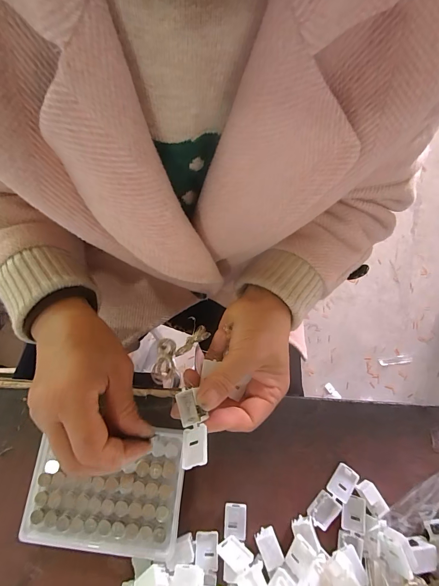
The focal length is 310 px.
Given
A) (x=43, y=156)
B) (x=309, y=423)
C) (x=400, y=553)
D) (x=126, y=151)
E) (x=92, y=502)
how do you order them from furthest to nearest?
(x=309, y=423) > (x=92, y=502) > (x=400, y=553) > (x=43, y=156) > (x=126, y=151)

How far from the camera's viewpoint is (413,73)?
0.18m

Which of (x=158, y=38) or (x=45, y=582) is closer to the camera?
(x=158, y=38)

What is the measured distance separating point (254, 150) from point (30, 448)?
0.34m

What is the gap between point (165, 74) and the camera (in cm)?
17.2

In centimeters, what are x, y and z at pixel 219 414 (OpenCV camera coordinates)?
(0.0, 9.3, 24.2)

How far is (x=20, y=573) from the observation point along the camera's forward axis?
0.914 ft

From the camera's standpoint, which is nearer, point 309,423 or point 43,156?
point 43,156

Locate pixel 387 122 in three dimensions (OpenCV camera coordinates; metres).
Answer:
(0.107, -0.109, 0.201)

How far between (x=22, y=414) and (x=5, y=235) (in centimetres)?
17.7

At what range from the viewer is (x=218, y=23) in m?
0.16

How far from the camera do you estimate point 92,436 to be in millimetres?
200

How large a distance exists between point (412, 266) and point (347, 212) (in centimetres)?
96.5

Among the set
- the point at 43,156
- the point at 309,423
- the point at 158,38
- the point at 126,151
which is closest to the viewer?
the point at 158,38

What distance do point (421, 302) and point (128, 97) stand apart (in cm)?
117.0

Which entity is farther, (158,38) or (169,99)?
(169,99)

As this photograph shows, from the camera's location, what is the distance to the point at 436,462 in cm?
29.4

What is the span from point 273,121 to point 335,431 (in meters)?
0.27

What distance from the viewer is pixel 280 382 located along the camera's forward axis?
26.5 cm

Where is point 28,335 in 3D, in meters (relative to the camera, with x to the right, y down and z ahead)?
(-0.159, 0.035, 0.263)

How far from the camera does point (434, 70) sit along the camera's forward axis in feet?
0.59

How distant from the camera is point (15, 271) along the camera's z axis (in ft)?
0.86

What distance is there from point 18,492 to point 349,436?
31.9 cm
